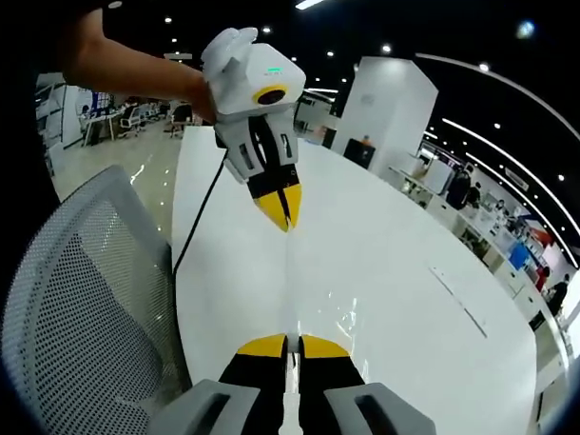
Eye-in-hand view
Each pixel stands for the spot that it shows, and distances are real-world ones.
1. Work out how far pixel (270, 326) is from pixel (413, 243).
Close to 54.4 cm.
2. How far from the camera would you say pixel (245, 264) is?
Around 30.8 cm.
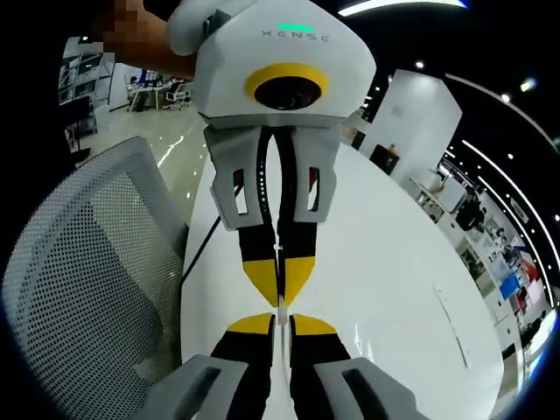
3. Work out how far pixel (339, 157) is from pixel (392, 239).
Close to 68.2 cm.
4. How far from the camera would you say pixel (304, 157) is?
Around 11.4 cm.
